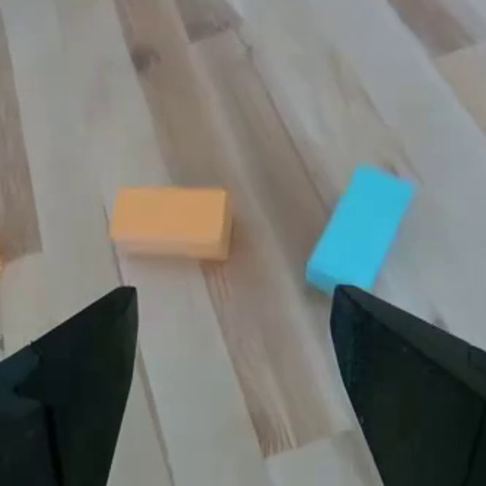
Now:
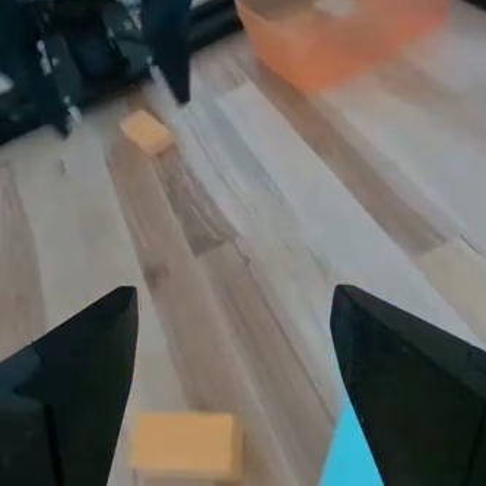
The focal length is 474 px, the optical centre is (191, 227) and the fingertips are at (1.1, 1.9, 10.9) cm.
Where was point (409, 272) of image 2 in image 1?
[426, 71]
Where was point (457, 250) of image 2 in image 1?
[484, 53]
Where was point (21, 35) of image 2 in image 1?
out of view
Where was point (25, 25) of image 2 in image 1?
out of view
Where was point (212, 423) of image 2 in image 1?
[203, 199]
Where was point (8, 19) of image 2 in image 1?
out of view
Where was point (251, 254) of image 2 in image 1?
[255, 42]
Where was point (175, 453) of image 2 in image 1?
[161, 226]
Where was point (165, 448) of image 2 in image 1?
[150, 221]
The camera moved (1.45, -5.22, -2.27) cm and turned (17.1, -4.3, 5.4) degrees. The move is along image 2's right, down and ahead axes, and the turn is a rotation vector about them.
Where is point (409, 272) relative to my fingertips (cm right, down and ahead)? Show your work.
In image 1: (426, 71)
Lens distortion: small
Without the rotation = (426, 71) rotated by (-17.1, 4.3, -5.4) degrees = (448, 192)
Parallax in y = 192 - 272 = -80 px
Pixels from centre = 192 - 227 = -35 px
Depth = (focal length * move down - pixels from centre * move ahead) / parallax = (474 * (-5.22) - (-35) * (-2.27)) / (-80) = (-2474.28 - 79.45) / (-80) = -2553.73 / (-80) = 31.9 cm
Right of the camera = (x - centre x) * depth / focal length = (409 - 191) * 31.9 / 474 = 14.7 cm
Down from the camera = (y - centre y) * depth / focal length = (272 - 227) * 31.9 / 474 = 3.0 cm
Offset = (right, down, depth) - fingertips = (14.7, 3.0, 31.9) - (1.1, 1.9, 10.9) = (13.6, 1.1, 21.0) cm
Is that point where the fingertips would close? no
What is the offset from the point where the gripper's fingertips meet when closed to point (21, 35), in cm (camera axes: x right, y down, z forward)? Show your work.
In image 1: out of view, so can't triangulate
Estimated depth ≈ 24.2 cm
Right of the camera ≈ -8.8 cm
Down from the camera ≈ -9.9 cm
Offset = (right, down, depth) - fingertips = (-8.8, -9.9, 24.2) - (1.1, 1.9, 10.9) = (-9.9, -11.8, 13.3) cm
Is that point where the fingertips would close? no
